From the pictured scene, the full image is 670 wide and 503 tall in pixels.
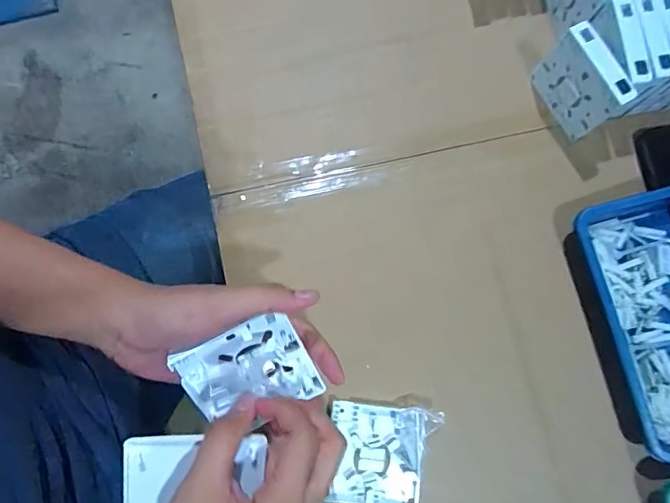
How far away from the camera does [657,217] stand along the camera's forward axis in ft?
1.553

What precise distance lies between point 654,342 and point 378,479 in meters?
0.293

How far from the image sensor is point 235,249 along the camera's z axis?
484mm

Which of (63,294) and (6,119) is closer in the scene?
(63,294)

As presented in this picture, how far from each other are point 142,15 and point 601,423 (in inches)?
55.76

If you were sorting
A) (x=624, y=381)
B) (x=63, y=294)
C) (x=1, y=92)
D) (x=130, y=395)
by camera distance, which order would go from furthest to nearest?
1. (x=1, y=92)
2. (x=624, y=381)
3. (x=130, y=395)
4. (x=63, y=294)

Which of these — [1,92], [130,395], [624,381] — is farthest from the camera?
[1,92]

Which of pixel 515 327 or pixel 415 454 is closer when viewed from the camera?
pixel 415 454

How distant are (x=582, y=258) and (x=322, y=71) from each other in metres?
0.336

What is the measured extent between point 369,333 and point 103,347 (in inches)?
10.32

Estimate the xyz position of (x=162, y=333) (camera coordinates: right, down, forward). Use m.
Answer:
(-0.112, 0.053, 0.310)

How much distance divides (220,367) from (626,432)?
1.277ft

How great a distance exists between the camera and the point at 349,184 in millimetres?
500

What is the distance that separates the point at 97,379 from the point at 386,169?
33.2 cm

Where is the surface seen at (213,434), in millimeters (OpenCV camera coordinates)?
(-73, 110, 290)

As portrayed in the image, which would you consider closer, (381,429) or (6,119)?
(381,429)

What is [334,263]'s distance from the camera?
1.639 feet

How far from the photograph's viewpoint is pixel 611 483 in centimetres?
45.8

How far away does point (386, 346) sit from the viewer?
1.674 feet

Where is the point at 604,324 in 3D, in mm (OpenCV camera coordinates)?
(267, 72, 475)

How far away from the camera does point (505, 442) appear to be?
504 mm

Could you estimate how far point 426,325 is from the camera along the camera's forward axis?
0.517 m

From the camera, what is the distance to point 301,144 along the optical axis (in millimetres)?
502
